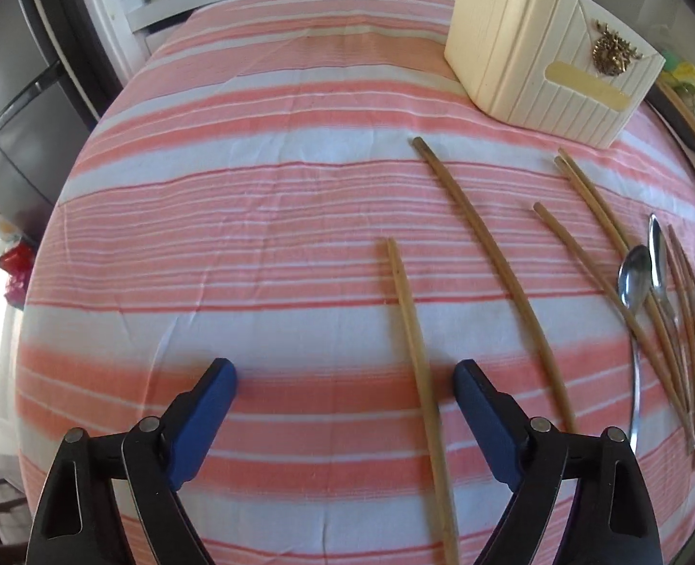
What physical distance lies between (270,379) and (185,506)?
0.074 metres

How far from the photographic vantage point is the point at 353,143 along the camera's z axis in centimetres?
15.7

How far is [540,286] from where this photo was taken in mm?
127

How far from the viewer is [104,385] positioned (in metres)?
0.104

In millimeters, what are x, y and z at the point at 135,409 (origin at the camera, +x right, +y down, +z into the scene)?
(-96, 58, 102)

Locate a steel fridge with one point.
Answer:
(3, 107)

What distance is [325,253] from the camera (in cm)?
13.1

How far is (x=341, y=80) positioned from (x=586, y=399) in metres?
0.252

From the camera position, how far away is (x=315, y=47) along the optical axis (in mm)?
206

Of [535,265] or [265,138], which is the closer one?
[535,265]

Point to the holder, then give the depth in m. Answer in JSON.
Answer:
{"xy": [539, 68], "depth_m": 0.125}

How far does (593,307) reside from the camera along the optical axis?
12.3 cm

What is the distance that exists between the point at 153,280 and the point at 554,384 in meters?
0.199

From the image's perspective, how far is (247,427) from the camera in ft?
0.339

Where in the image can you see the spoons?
(635, 276)

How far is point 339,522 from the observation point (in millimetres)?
89

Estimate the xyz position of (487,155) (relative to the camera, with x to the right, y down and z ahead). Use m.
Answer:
(0.086, -0.078, 0.158)

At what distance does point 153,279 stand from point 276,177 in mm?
82

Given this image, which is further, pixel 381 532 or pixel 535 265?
pixel 535 265
